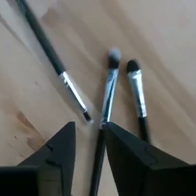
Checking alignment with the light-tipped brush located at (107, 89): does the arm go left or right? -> right
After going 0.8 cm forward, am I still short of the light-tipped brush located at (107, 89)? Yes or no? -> Yes.
